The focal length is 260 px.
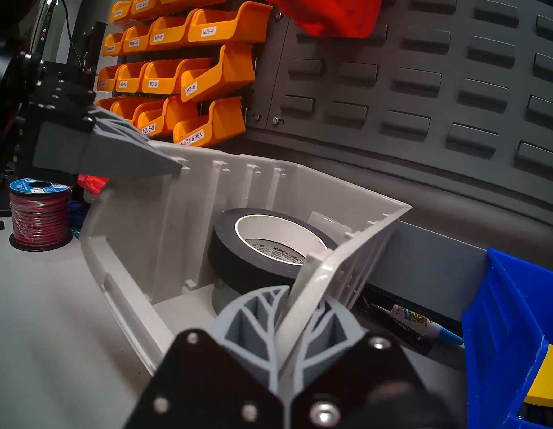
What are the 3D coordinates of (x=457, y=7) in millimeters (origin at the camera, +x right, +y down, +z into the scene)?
(202, -234, 229)

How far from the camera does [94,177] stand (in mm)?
320

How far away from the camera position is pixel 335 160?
0.335 meters

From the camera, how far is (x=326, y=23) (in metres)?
0.263

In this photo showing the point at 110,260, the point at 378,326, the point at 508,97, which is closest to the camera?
the point at 110,260

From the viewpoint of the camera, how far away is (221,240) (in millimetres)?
171

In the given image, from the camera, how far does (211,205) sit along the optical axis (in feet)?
0.694

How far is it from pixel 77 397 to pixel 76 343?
0.062 m

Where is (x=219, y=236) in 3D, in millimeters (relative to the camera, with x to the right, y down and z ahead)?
(-39, 15, 176)

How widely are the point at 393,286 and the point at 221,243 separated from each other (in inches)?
8.15

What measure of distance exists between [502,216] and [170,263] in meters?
0.333

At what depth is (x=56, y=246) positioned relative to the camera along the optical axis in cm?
34.4

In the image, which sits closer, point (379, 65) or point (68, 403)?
point (68, 403)

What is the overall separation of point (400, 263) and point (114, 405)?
29.3 cm

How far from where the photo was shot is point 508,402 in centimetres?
8.8

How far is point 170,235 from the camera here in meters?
0.195

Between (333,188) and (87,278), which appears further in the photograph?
(87,278)
